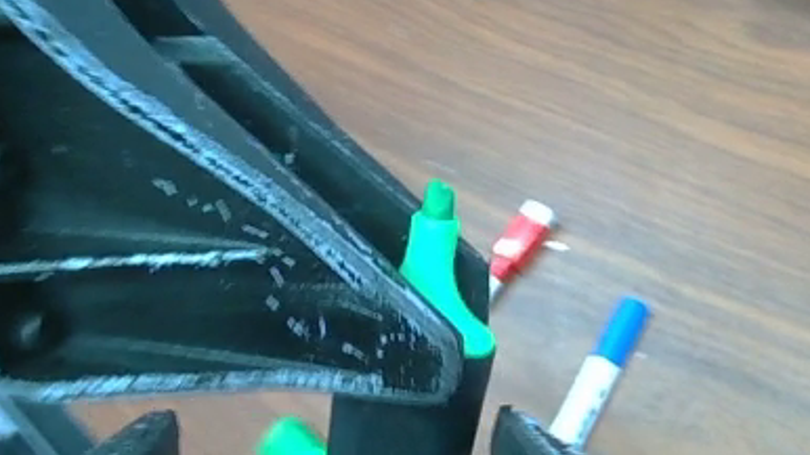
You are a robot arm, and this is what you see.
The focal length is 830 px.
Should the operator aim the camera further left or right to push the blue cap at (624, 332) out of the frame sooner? left
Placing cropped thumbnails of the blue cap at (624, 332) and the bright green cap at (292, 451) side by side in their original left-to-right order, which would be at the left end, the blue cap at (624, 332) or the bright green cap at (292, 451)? the bright green cap
